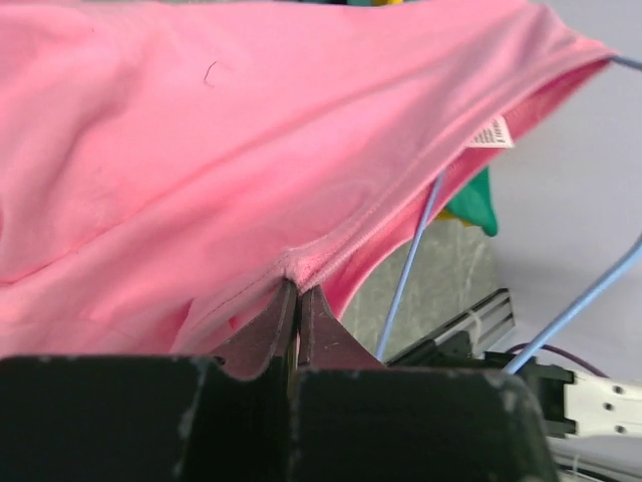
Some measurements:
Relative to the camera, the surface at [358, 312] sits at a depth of 417 mm.
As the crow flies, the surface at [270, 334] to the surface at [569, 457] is 792 mm.
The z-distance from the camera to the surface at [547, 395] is 376 mm.
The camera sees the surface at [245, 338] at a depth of 90 mm.
